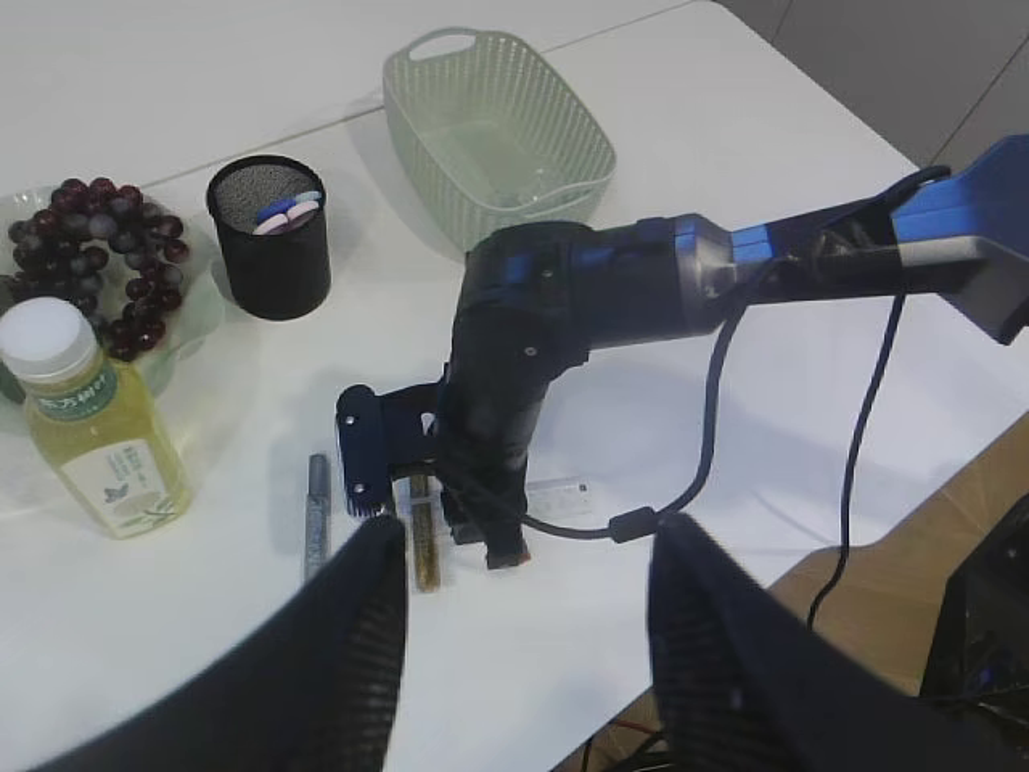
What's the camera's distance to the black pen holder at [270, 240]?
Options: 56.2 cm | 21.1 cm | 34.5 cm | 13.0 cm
56.2 cm
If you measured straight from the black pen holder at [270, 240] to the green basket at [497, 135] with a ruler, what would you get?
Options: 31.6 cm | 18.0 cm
31.6 cm
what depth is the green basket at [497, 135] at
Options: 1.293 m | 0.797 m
0.797 m
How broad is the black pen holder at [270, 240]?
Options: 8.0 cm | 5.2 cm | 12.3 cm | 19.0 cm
8.0 cm
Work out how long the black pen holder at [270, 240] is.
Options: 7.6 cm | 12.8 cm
12.8 cm
